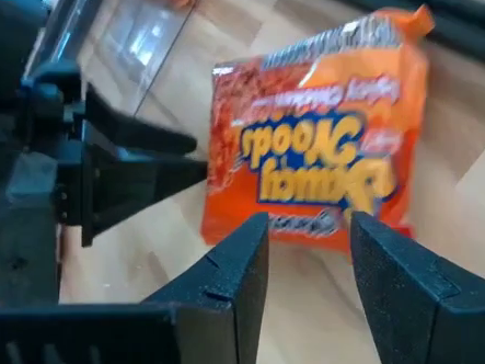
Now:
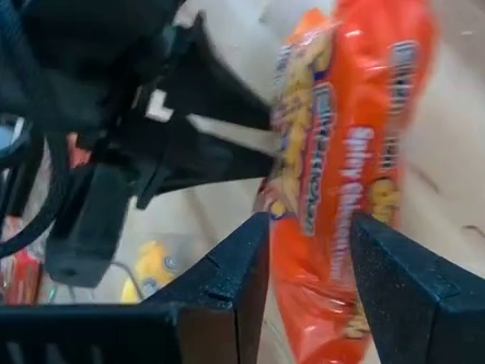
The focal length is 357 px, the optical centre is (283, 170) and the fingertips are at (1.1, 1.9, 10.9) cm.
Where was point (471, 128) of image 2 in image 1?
[428, 195]
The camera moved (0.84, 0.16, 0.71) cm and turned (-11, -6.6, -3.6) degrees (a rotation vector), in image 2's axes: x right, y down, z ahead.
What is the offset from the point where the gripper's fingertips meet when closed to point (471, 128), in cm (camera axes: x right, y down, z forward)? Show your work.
Same point in image 1: (428, 195)
Lens distortion: small
Corrected for the turn = (428, 195) rotated by (11, 6.6, 3.6) degrees = (479, 137)
Parallax in y = 137 - 128 = 9 px, too small to triangulate
Estimated depth ~ 15.2 cm
Right of the camera = (x - centre x) * depth / focal length = (471 - 283) * 15.2 / 357 = 8.0 cm
Down from the camera = (y - centre y) * depth / focal length = (128 - 170) * 15.2 / 357 = -1.8 cm
Offset = (right, down, depth) - fingertips = (8.0, -1.8, 15.2) - (1.1, 1.9, 10.9) = (6.9, -3.7, 4.3) cm
Is that point where the fingertips would close? no
